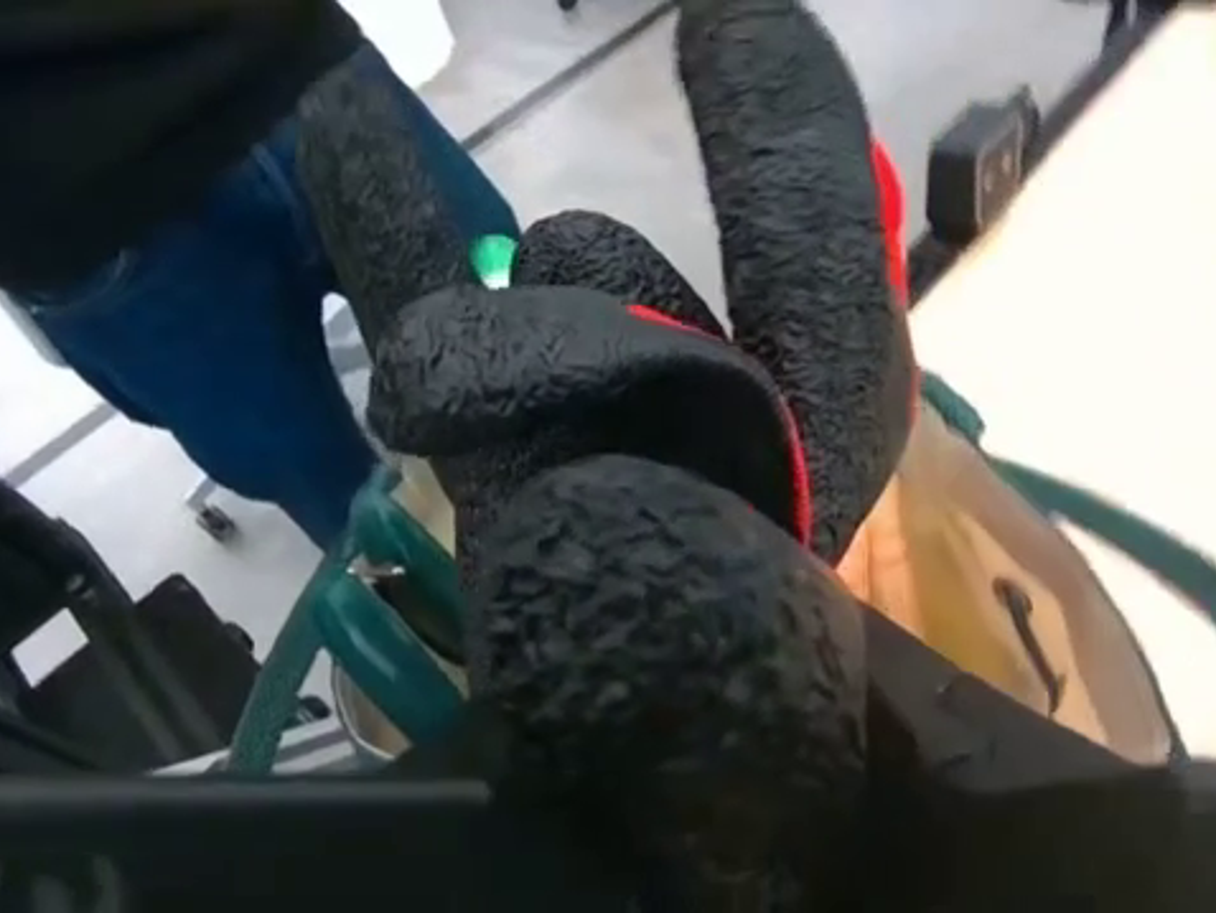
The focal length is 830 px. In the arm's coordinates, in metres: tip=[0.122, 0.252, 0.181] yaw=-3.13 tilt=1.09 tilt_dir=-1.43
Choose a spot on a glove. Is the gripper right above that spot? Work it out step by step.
Glove: at (667, 410)
Where the gripper would land: (713, 602)
Offset right in the image ≈ 0.001 m
Offset up in the image ≈ 0.003 m
Image right, in the arm's axes = (cos(yaw), sin(yaw)) = (cos(-3.13), sin(-3.13)) = (-1.000, -0.012)
Image up, in the arm's axes = (-sin(yaw), cos(yaw)) = (0.012, -1.000)
Move = offset right · image right + offset up · image up = 0.001 · (-1.000, -0.012) + 0.003 · (0.012, -1.000) = (-0.001, -0.003) m
Goal = tip + move = (0.122, 0.252) + (-0.001, -0.003) = (0.121, 0.249) m
Distance to move = √((-0.001)² + (-0.003)²) = 0.003 m
Lined up (within 0.02 m)? 0.003 < 0.02, so yes
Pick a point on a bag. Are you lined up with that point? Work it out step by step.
Bag: at (1023, 639)
Where the gripper would land: (713, 602)
Offset right in the image ≈ 0.051 m
Offset up in the image ≈ 0.020 m (as if seen from straight overhead; perspective puts the point's pixel below the landing spot)
Image right, in the arm's axes = (cos(yaw), sin(yaw)) = (cos(-3.13), sin(-3.13)) = (-1.000, -0.012)
Image up, in the arm's axes = (-sin(yaw), cos(yaw)) = (0.012, -1.000)
Move = offset right · image right + offset up · image up = 0.051 · (-1.000, -0.012) + 0.020 · (0.012, -1.000) = (-0.051, -0.021) m
Goal = tip + move = (0.122, 0.252) + (-0.051, -0.021) = (0.071, 0.231) m
Distance to move = √((-0.051)² + (-0.021)²) = 0.055 m
Lined up (within 0.02 m)? 0.055 ≥ 0.02, so no
